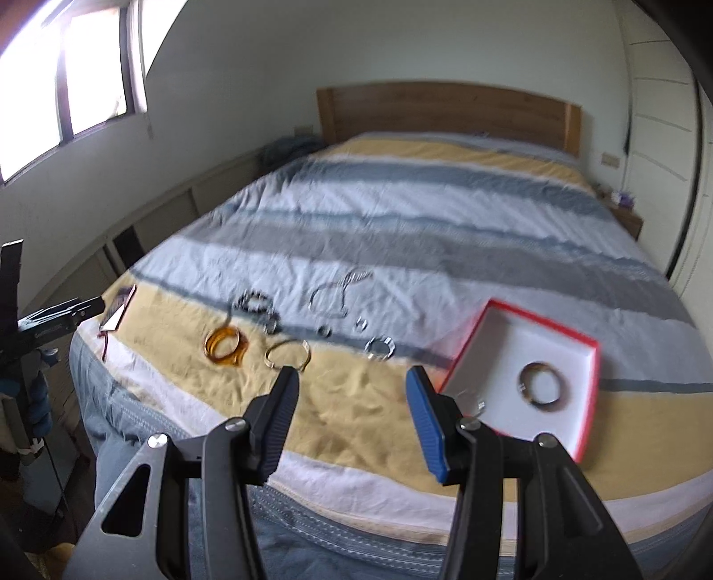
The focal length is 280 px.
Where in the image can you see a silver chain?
(334, 292)

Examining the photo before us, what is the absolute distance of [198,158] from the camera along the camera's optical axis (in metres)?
1.33

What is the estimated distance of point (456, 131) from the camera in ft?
4.74

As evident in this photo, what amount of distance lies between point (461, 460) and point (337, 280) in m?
0.47

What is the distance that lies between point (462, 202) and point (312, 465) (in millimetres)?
810

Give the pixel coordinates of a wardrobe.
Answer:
(660, 112)

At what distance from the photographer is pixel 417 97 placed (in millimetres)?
1393

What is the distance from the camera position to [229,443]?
0.06m

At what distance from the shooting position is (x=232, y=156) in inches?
62.15

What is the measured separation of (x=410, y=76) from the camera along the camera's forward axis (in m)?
1.33

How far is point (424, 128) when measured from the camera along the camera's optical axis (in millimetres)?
1513

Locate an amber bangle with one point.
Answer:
(224, 346)

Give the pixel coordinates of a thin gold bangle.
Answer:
[288,355]

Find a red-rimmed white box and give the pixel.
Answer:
(588,393)

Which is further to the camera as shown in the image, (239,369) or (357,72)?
(357,72)

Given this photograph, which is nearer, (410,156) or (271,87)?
(410,156)

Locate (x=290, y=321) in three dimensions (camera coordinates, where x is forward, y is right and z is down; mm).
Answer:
(458, -106, 36)

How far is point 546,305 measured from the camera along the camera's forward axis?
40.1 cm

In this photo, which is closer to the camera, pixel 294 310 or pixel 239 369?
pixel 239 369

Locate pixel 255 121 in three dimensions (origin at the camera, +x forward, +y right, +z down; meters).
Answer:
(1.635, -0.727, -1.337)

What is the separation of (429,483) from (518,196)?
38.52 inches

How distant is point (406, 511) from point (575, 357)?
0.34 m

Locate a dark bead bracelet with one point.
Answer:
[256, 304]
